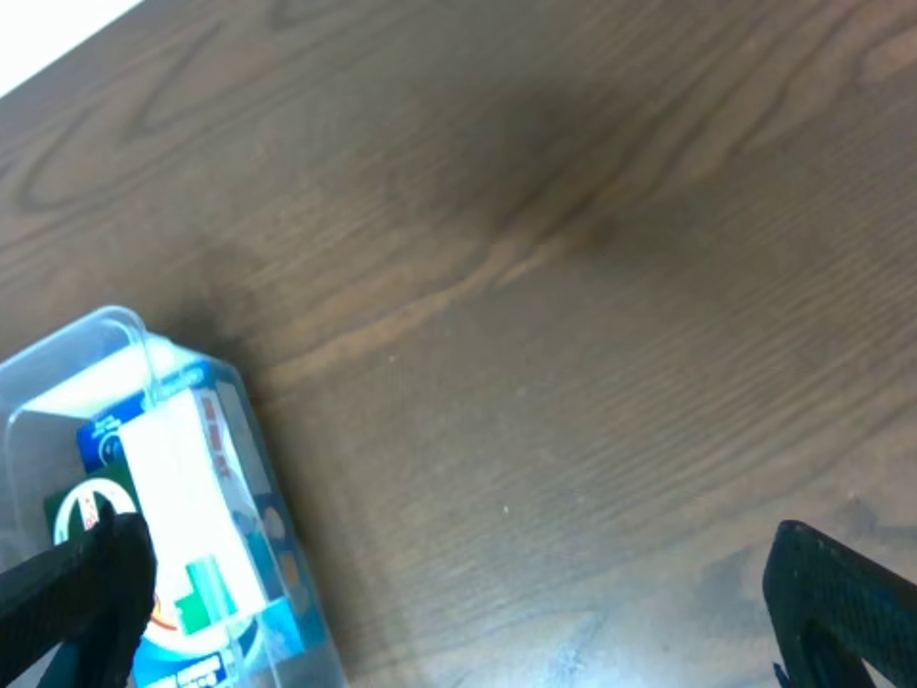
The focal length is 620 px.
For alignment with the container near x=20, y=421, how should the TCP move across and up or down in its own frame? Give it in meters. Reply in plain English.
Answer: You'd move 0.249 meters left and 0.114 meters down.
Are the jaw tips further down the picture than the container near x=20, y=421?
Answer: Yes.
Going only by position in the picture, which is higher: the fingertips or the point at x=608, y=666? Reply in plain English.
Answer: In the picture, the fingertips appear higher than the point at x=608, y=666.
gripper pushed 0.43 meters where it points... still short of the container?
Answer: No
